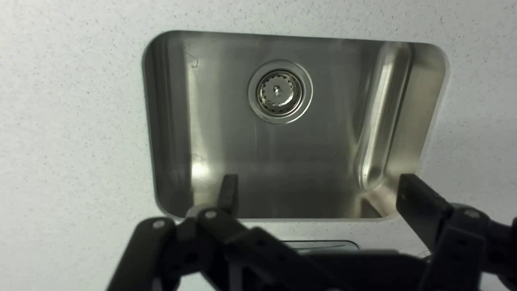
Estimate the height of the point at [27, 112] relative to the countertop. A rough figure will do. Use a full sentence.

The point at [27, 112] is 0.00 m above the countertop.

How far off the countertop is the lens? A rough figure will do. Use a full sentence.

The camera is 0.36 m above the countertop.

